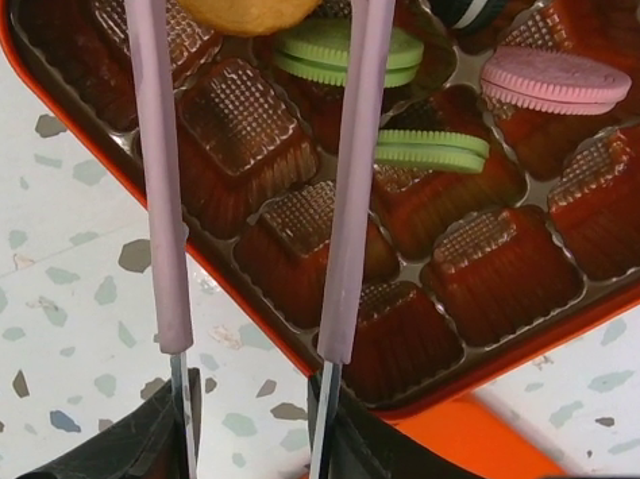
the pink cookie at (543, 78) left/right from fingers ... right: 0.080 m
remaining fingertip advance to the pink cookie at (543, 78) ... 0.061 m
